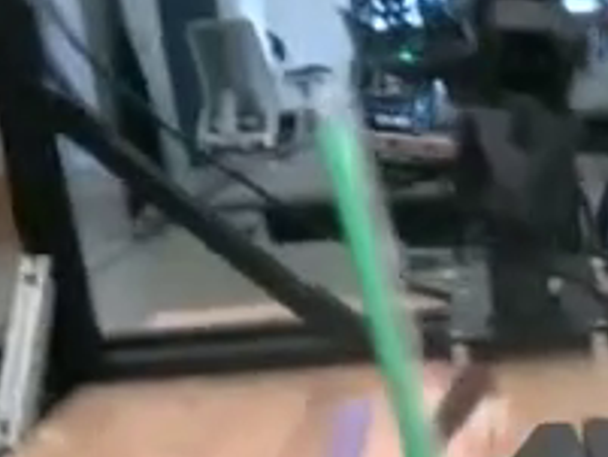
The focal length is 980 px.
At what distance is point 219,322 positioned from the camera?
0.870 m

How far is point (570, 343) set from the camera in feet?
2.364

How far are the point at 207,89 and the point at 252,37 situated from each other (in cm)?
39.1

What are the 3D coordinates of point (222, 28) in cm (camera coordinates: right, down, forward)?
(-42.2, -110.5, 571.7)

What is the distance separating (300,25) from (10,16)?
526.7cm

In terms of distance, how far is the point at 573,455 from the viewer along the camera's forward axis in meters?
0.089

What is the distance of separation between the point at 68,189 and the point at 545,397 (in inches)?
15.54

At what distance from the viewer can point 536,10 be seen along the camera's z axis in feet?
1.883

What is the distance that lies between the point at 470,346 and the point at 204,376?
0.212 m

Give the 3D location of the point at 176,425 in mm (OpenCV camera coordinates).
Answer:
(-86, 139, 706)

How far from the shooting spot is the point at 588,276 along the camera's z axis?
2.448 ft

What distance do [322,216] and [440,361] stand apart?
1.333 feet

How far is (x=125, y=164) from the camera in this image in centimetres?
77.5

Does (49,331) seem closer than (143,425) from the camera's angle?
No

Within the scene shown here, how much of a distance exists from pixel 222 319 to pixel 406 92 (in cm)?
35.4

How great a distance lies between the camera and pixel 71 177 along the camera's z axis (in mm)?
795

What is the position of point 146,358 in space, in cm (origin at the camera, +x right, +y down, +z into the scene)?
(-12.1, 10.5, 81.2)

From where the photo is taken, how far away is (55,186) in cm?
78.2

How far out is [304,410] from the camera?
69.4 centimetres
